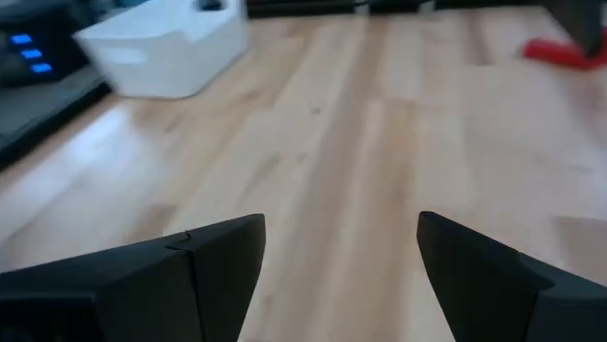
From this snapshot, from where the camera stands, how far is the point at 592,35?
127 mm

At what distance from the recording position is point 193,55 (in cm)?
40.3

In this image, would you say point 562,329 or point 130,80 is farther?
point 130,80

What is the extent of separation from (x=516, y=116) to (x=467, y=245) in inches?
10.88

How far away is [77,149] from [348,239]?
31.1 cm

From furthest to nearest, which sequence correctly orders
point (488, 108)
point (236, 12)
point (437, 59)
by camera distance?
point (236, 12)
point (437, 59)
point (488, 108)

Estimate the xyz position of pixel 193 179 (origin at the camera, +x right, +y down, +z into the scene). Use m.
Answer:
(-0.097, 0.007, 0.287)

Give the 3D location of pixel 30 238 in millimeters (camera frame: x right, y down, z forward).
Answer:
(-215, 53, 257)

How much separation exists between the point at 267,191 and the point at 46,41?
128.28 inches

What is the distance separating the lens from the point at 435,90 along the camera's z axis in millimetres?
346

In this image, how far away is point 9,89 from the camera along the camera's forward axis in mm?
2717

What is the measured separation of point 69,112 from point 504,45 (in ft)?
1.815

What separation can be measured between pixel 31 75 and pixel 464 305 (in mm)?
3636

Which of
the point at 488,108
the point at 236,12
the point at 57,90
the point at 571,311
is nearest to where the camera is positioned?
the point at 571,311

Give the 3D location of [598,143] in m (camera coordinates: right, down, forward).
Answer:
(0.238, -0.022, 0.254)

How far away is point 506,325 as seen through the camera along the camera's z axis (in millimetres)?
64

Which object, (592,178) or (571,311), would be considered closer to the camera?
(571,311)

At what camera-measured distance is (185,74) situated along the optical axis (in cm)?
39.6

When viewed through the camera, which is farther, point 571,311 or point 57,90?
point 57,90

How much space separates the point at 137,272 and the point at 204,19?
551 mm

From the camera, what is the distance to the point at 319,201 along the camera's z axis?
9.75 inches

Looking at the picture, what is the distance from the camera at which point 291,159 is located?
290 mm

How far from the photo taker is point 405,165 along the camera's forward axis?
265mm
